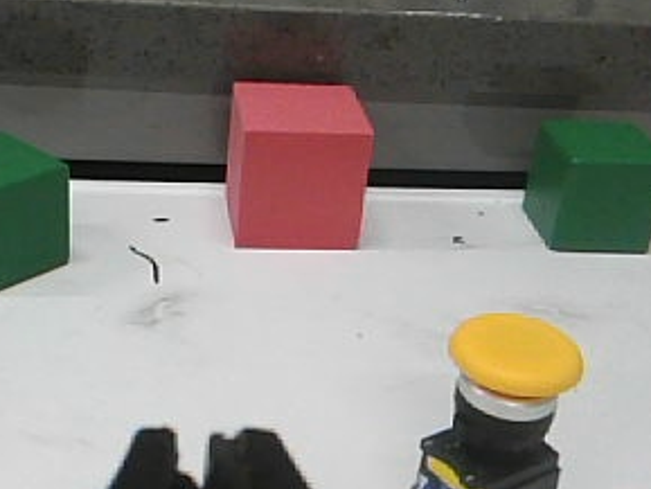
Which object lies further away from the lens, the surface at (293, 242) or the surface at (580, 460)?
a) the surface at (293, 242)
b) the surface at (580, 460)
a)
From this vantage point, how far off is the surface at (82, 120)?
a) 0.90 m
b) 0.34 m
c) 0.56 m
c)
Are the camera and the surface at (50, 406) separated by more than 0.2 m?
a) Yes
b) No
a)
